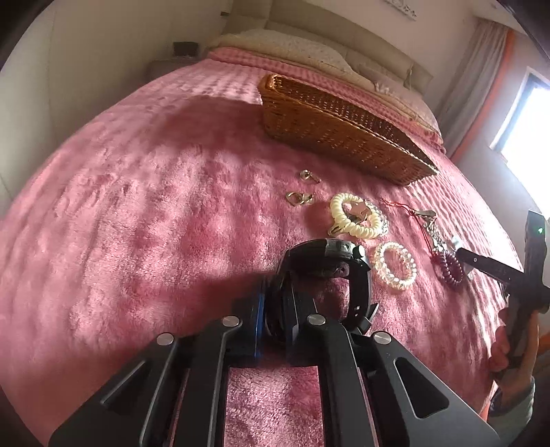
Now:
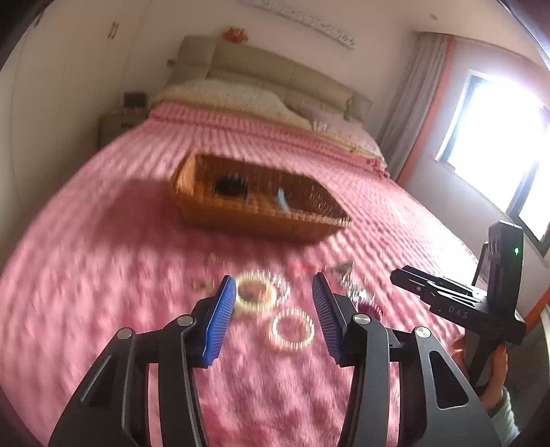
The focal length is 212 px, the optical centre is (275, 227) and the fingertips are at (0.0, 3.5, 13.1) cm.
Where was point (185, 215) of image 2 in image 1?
[269, 128]
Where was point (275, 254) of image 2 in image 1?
[366, 185]
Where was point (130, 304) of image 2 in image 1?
[201, 208]
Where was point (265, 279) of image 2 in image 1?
[366, 204]
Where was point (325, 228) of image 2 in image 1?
[416, 169]
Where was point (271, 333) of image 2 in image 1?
[377, 264]
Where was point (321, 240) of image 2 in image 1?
[405, 184]
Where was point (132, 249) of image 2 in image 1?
[205, 151]
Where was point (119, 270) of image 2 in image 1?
[187, 170]
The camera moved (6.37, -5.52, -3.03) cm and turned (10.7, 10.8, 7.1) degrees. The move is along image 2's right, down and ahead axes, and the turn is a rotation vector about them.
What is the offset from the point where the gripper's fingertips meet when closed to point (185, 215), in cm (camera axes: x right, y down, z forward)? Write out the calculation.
In image 1: (269, 128)
Lens distortion: too large to triangulate
Depth ~ 27.6 cm
Right of the camera ~ -12.4 cm
Down from the camera ~ -1.8 cm
Offset = (right, down, depth) - fingertips = (-12.4, -1.8, 27.6) - (0.0, 3.5, 13.1) = (-12.4, -5.3, 14.5) cm
Between the fingers? no
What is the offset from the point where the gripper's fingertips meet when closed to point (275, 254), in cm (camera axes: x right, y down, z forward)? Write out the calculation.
In image 1: (366, 185)
Lens distortion: too large to triangulate
Depth ~ 30.4 cm
Right of the camera = (x - centre x) * depth / focal length = (275 - 275) * 30.4 / 212 = 0.0 cm
Down from the camera = (y - centre y) * depth / focal length = (254 - 227) * 30.4 / 212 = 3.9 cm
Offset = (right, down, depth) - fingertips = (0.0, 3.9, 30.4) - (0.0, 3.5, 13.1) = (0.0, 0.4, 17.3) cm
Between the fingers? no
